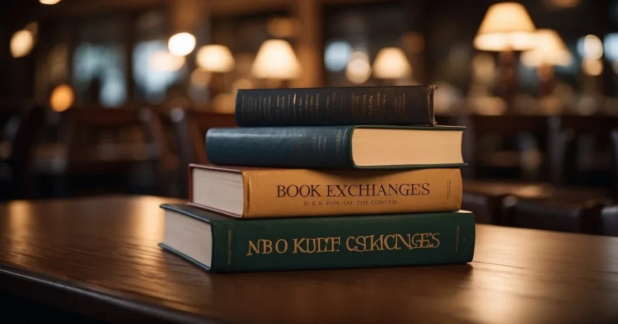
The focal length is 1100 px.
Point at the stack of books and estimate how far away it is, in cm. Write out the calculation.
Location: (326, 184)
Endpoints: (162, 207), (459, 170)
Span in the image = sqrt((459 - 162)**2 + (207 - 170)**2) = 299 px
Actual span ~ 26.1 cm
Distance from the camera = focal length * actual span / span in the image = 1100 * 26.1 / 299 = 96.0 cm
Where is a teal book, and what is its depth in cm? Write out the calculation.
Location: (317, 239)
Endpoints: (159, 244), (473, 242)
Span in the image = sqrt((473 - 159)**2 + (244 - 242)**2) = 314 px
Actual span ~ 27.0 cm
Distance from the camera = focal length * actual span / span in the image = 1100 * 27.0 / 314 = 94.6 cm
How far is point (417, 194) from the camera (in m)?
0.967
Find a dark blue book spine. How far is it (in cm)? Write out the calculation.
Location: (335, 106)
Endpoints: (235, 107), (432, 104)
Span in the image = sqrt((432 - 235)**2 + (107 - 104)**2) = 197 px
Actual span ~ 17.4 cm
Distance from the camera = focal length * actual span / span in the image = 1100 * 17.4 / 197 = 97.2 cm
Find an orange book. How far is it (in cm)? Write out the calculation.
Location: (323, 192)
Endpoints: (189, 190), (460, 192)
Span in the image = sqrt((460 - 189)**2 + (192 - 190)**2) = 271 px
Actual span ~ 23.6 cm
Distance from the camera = focal length * actual span / span in the image = 1100 * 23.6 / 271 = 95.8 cm
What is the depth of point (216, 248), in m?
0.916
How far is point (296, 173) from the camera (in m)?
0.945
